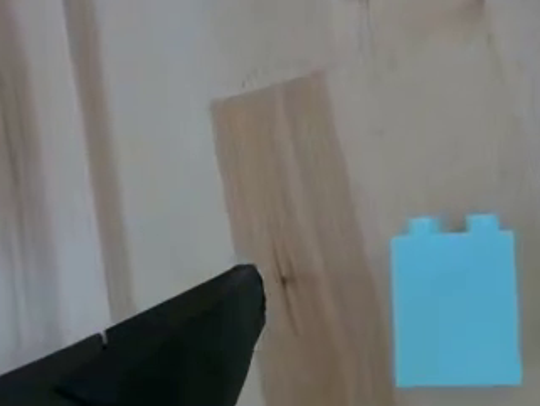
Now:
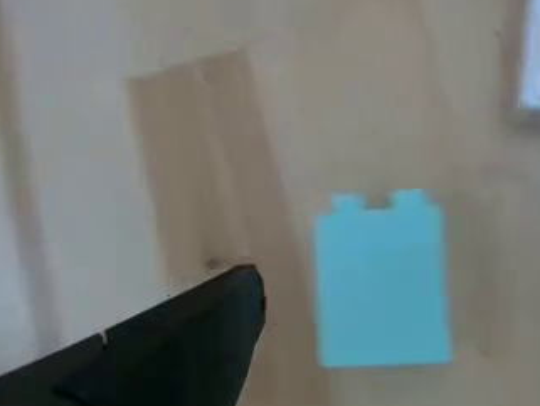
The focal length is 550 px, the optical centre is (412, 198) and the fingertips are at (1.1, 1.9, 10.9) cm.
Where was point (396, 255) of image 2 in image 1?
[472, 279]
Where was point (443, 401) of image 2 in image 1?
out of view
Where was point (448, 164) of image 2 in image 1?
[521, 190]
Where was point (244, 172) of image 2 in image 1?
[322, 194]
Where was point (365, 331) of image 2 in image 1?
[441, 352]
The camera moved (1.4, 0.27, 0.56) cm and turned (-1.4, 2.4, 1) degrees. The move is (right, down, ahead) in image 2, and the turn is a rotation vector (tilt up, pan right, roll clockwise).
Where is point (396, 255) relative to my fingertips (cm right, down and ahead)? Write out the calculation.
In image 1: (472, 279)
Lens distortion: small
Corrected for the turn = (472, 279) rotated by (1.4, -2.4, -1) degrees = (450, 264)
Disparity in x = 450 - 396 = 54 px
Pixels from centre = 450 - 412 = 38 px
Depth = (focal length * move right - pixels from centre * move ahead) / disparity = (550 * 1.4 - 38 * 0.56) / 54 = (770 - 21.28) / 54 = 748.72 / 54 = 13.9 cm
Right of the camera = (x - centre x) * depth / focal length = (396 - 412) * 13.9 / 550 = -0.4 cm
Down from the camera = (y - centre y) * depth / focal length = (255 - 198) * 13.9 / 550 = 1.4 cm
From the fingertips = (right, down, depth) - fingertips = (-0.4, 1.4, 13.9) - (1.1, 1.9, 10.9) = (-1.5, -0.5, 3.0) cm
Between the fingers? no
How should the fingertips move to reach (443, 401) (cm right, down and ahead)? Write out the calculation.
In image 1: out of view, so can't triangulate
Depth by eye ≈ 14.8 cm
Right of the camera = (x - centre x) * depth / focal length = (443 - 412) * 14.8 / 550 = 0.8 cm
Down from the camera = (y - centre y) * depth / focal length = (401 - 198) * 14.8 / 550 = 5.5 cm
From the fingertips = (right, down, depth) - fingertips = (0.8, 5.5, 14.8) - (1.1, 1.9, 10.9) = (-0.3, 3.6, 3.9) cm
Between the fingers? no
